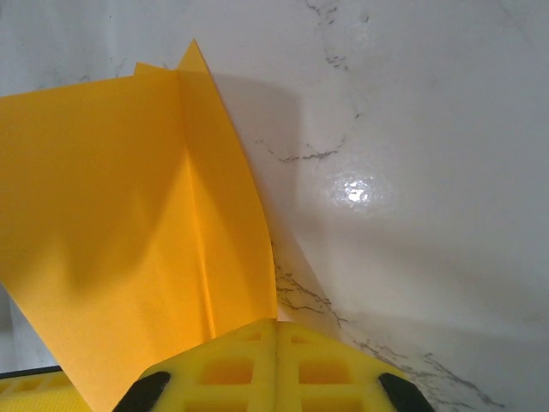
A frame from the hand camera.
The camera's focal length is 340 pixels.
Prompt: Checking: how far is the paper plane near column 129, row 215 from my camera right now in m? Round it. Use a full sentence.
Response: The paper plane near column 129, row 215 is at a depth of 0.11m.

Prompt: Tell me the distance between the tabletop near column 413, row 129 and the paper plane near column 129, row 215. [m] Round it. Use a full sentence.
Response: The direct distance between the tabletop near column 413, row 129 and the paper plane near column 129, row 215 works out to 0.09m.

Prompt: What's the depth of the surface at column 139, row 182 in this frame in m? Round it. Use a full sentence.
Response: The z-distance from the camera to the surface at column 139, row 182 is 0.11m.

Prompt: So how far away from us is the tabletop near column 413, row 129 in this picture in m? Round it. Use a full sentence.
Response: The distance between the lens and the tabletop near column 413, row 129 is 0.07m.

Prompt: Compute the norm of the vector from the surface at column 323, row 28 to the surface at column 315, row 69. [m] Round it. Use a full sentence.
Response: As the crow flies, the surface at column 323, row 28 to the surface at column 315, row 69 is 0.01m.

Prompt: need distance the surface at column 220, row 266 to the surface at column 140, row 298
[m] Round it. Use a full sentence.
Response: Between the surface at column 220, row 266 and the surface at column 140, row 298, the distance is 0.03m.

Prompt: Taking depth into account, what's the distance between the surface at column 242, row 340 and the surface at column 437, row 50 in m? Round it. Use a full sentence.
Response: Taking depth into account, the surface at column 242, row 340 and the surface at column 437, row 50 are 0.07m apart.

